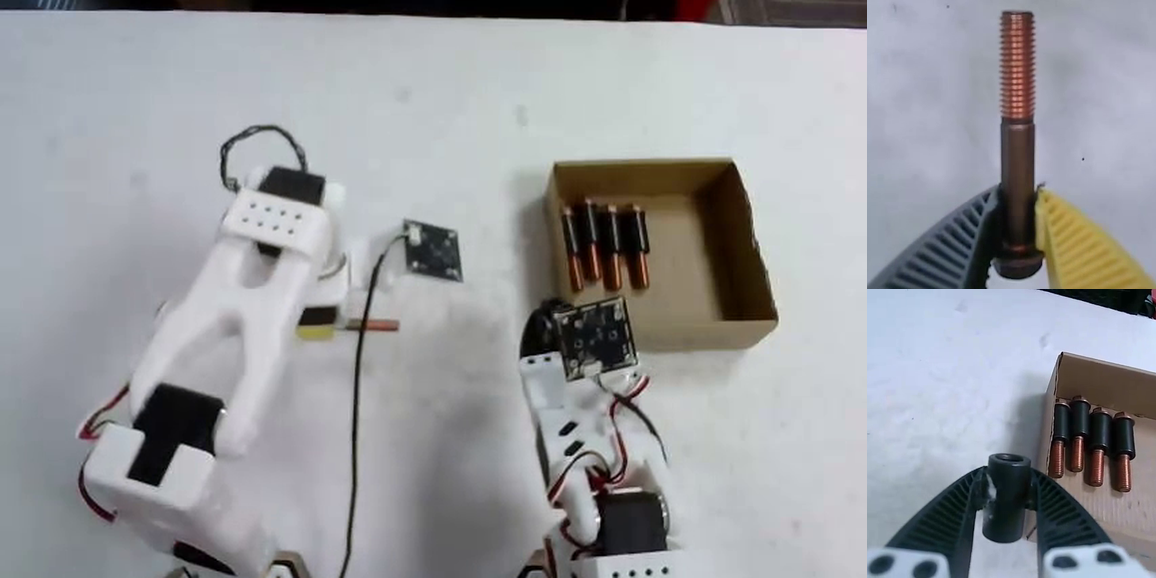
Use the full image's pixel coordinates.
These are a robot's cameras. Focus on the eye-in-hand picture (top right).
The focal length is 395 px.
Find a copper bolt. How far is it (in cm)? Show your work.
Location: (1017, 132)
Edges: (1018, 278), (1025, 11)
Apparent size = sqrt((1025 - 1018)**2 + (278 - 11)**2) = 267 px
Real size ~ 7.7 cm
Distance = focal length * real size / apparent size = 395 * 7.7 / 267 = 11.4 cm
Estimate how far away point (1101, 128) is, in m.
0.166
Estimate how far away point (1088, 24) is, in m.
0.149
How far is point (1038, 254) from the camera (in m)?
0.119
